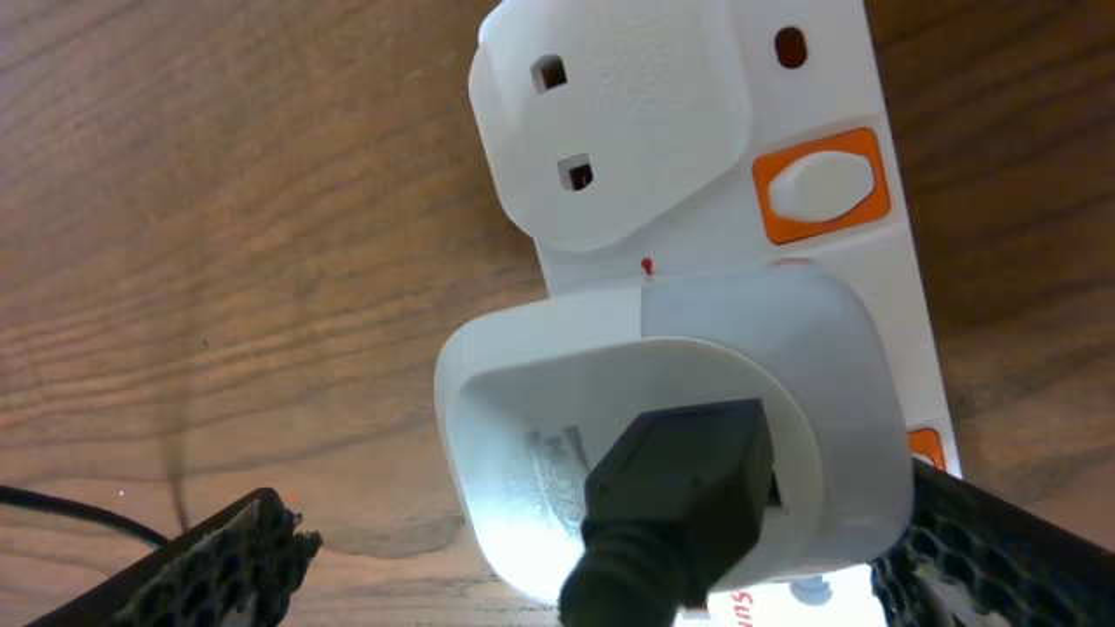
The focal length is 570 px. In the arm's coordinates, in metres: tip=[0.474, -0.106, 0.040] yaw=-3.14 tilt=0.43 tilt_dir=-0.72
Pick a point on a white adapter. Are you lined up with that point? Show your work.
White adapter: pixel (525, 418)
Spot straight below the gripper: (551, 518)
Gap right in the picture ≈ -0.001 m
Gap up in the picture ≈ 0.019 m
Picture right, in the arm's axes = (cos(yaw), sin(yaw)) = (cos(-3.14), sin(-3.14)) = (-1.000, -0.002)
Picture up, in the arm's axes = (-sin(yaw), cos(yaw)) = (0.002, -1.000)
Move = gap right × picture right + gap up × picture up = -0.001 × (-1.000, -0.002) + 0.019 × (0.002, -1.000) = (0.001, -0.019) m
New position = tip + move = (0.474, -0.106) + (0.001, -0.019) = (0.475, -0.125) m
Length of the move = √(0.001² + (-0.019)²) = 0.019 m
Lined up (within 0.02 m)? 0.019 < 0.02, so yes
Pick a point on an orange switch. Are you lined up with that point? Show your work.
Orange switch: pixel (819, 182)
Spot straight below the gripper: (551, 518)
Gap right in the picture ≈ 0.039 m
Gap up in the picture ≈ 0.056 m
Picture right, in the arm's axes = (cos(yaw), sin(yaw)) = (cos(-3.14), sin(-3.14)) = (-1.000, -0.002)
Picture up, in the arm's axes = (-sin(yaw), cos(yaw)) = (0.002, -1.000)
Move = gap right × picture right + gap up × picture up = 0.039 × (-1.000, -0.002) + 0.056 × (0.002, -1.000) = (-0.039, -0.056) m
New position = tip + move = (0.474, -0.106) + (-0.039, -0.056) = (0.435, -0.162) m
Length of the move = √((-0.039)² + (-0.056)²) = 0.068 m
Lined up (within 0.02 m)? 0.068 ≥ 0.02, so no
